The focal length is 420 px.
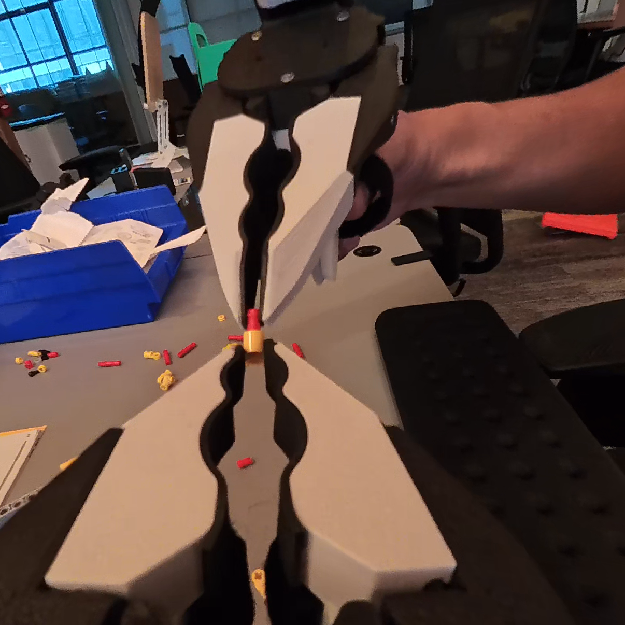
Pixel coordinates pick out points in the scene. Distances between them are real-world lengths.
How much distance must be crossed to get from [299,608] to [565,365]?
295 mm

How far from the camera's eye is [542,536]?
19.6 cm

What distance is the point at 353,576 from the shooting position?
0.199ft

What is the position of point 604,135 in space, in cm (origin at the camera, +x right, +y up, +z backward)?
(16.9, 10.0, -29.8)

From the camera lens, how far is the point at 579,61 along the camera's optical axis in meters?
3.52

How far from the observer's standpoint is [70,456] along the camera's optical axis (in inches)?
11.57

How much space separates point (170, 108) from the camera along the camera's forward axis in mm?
4181

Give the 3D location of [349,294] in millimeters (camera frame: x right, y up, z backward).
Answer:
(35, 15, -471)

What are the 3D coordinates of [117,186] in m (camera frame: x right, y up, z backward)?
(-0.527, 0.326, -1.126)

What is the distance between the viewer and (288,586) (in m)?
0.19

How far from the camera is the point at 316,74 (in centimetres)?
19.5

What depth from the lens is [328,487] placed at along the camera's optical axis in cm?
7.6

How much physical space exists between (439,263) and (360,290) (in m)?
0.68

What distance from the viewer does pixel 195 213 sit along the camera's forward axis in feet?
2.75
